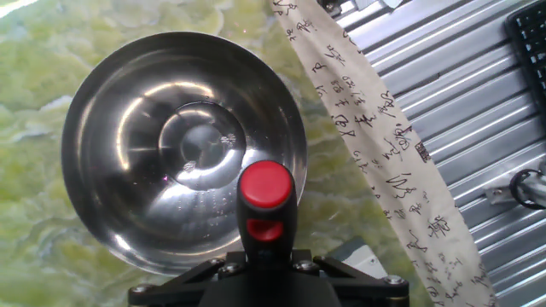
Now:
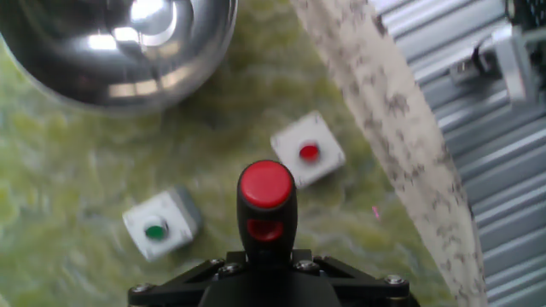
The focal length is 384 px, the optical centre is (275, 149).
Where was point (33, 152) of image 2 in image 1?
[83, 278]
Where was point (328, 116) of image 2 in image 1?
[374, 238]
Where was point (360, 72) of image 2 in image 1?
[406, 201]
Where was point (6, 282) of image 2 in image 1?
out of view
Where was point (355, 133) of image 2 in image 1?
[399, 252]
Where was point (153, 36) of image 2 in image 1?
[206, 168]
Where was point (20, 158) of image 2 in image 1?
[70, 284]
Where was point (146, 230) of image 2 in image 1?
out of view
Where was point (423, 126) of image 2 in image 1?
[462, 246]
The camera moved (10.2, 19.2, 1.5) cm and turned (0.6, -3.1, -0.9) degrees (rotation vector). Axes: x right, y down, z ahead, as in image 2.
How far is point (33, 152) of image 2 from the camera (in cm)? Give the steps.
Match in image 1: (83, 278)
Lens distortion: small
Without the rotation = (83, 278) rotated by (-0.6, 3.1, 0.9) degrees = (106, 276)
Shift in y = 276 - 152 = 124 px
Pixels from centre = 276 - 149 = 127 px
Depth = (focal length * move down - pixels from centre * move ahead) / shift = (384 * 19.2 - 127 * 1.5) / 124 = (7372.8 - 190.5) / 124 = 7182.3 / 124 = 57.9 cm
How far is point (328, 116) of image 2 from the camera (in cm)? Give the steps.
Match in image 1: (374, 238)
Lens distortion: small
Without the rotation = (374, 238) rotated by (-0.6, 3.1, 0.9) degrees = (395, 245)
Shift in y = 245 - 116 = 129 px
Pixels from centre = 245 - 149 = 96 px
Depth = (focal length * move down - pixels from centre * move ahead) / shift = (384 * 19.2 - 96 * 1.5) / 129 = (7372.8 - 144) / 129 = 7228.8 / 129 = 56.0 cm
